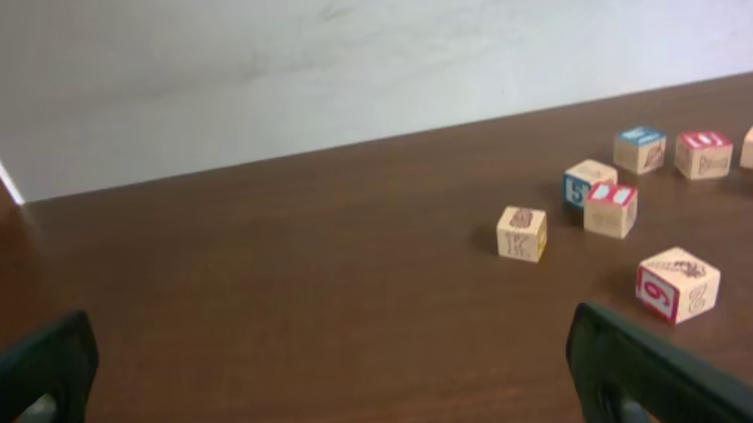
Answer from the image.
**Question:** Tell me whether the dog block near [706, 147] is left or right of the end effector.
**Answer:** That's right.

**Question:** How far is the dog block near [706, 147] beyond where the jaws currently end, along the gripper axis? I need it in inches.
**Answer:** Estimated 11.8 in.

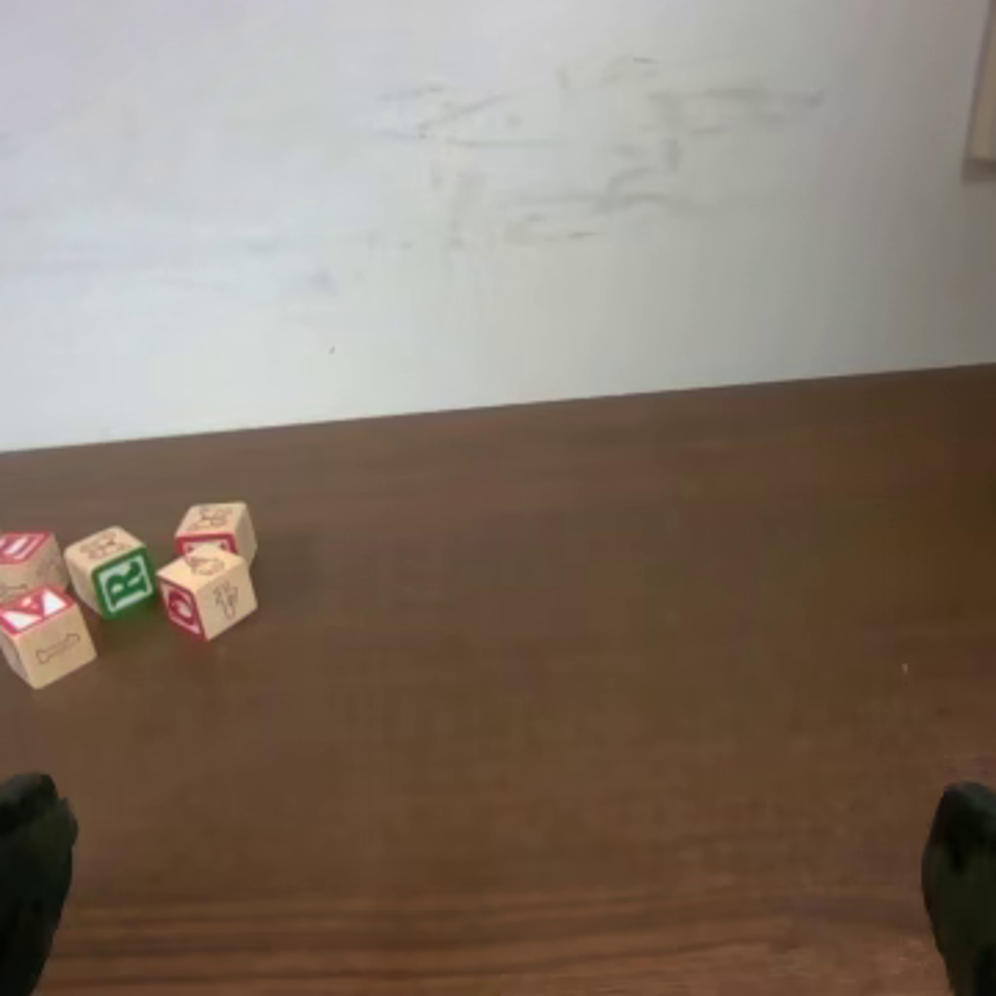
**Question:** Tell me whether the red-lettered block near [17, 565] is left or right of the end effector.
**Answer:** That's left.

**Question:** How far is the red-lettered block near [17, 565] beyond where the jaws currently end, along the gripper axis? I need it in inches.
**Answer:** Estimated 12.1 in.

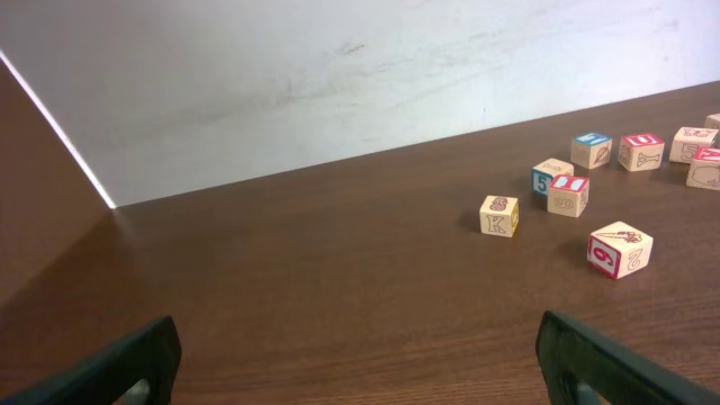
**Question:** Tell me whether the red-lettered block near [641, 146] is left or right of the end effector.
**Answer:** That's right.

**Question:** How far is the dog block near [501, 207] beyond where the jaws currently end, along the gripper axis? I need it in inches.
**Answer:** Estimated 9.8 in.

